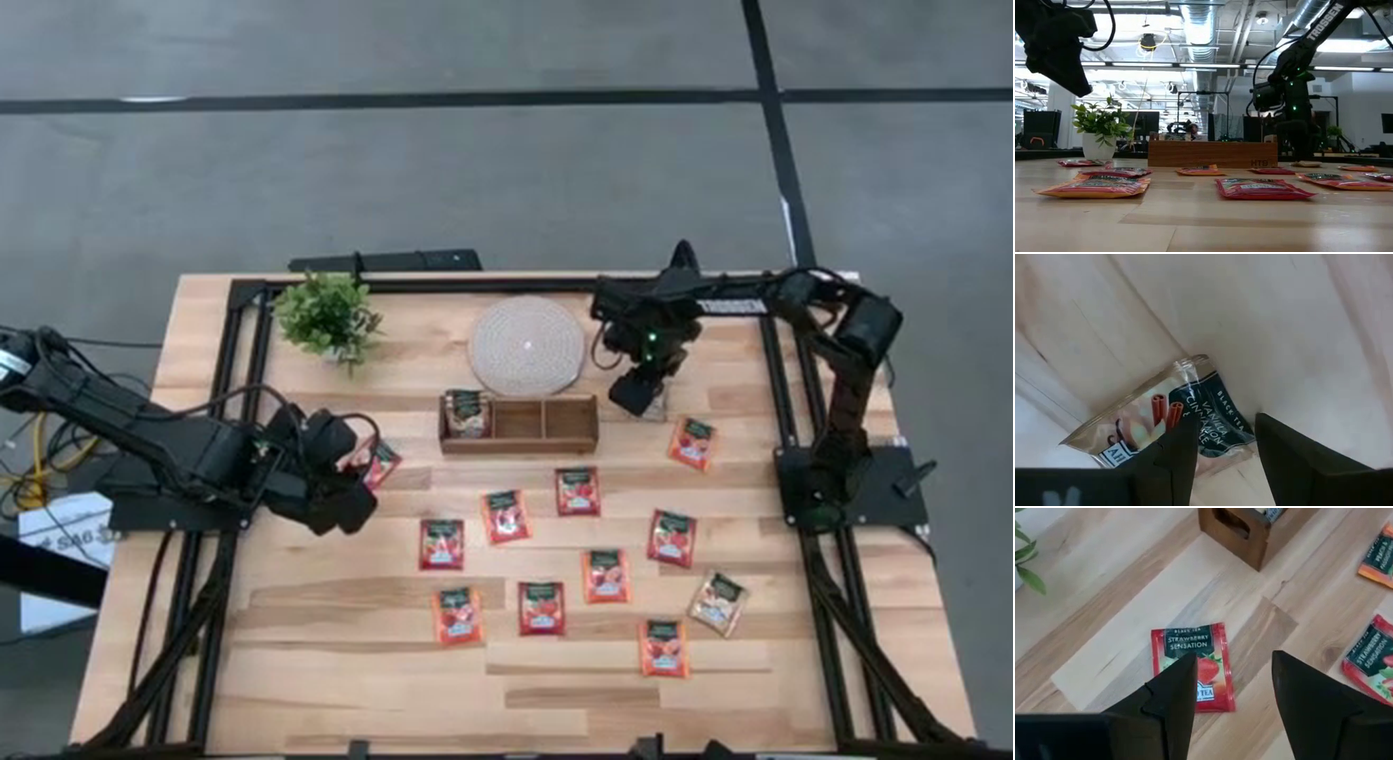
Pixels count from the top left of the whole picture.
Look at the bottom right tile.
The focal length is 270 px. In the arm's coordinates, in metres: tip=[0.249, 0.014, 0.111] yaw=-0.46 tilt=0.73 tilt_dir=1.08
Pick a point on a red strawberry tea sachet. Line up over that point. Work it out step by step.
Red strawberry tea sachet: at (1209, 668)
Going straight down, the gripper lands at: (1221, 693)
Offset right in the image ≈ -0.010 m
Offset up in the image ≈ 0.021 m
Image right, in the arm's axes = (cos(yaw), sin(yaw)) = (cos(-0.46), sin(-0.46)) = (0.896, -0.444)
Image up, in the arm's axes = (-sin(yaw), cos(yaw)) = (0.444, 0.896)
Move = offset right × image right + offset up × image up = -0.010 × (0.896, -0.444) + 0.021 × (0.444, 0.896) = (0.000, 0.023) m
Goal = tip + move = (0.249, 0.014) + (0.000, 0.023) = (0.249, 0.037) m
Length of the move = √(0.000² + 0.023²) = 0.023 m
Lined up already (within 0.02 m)? 0.023 ≥ 0.02, so no
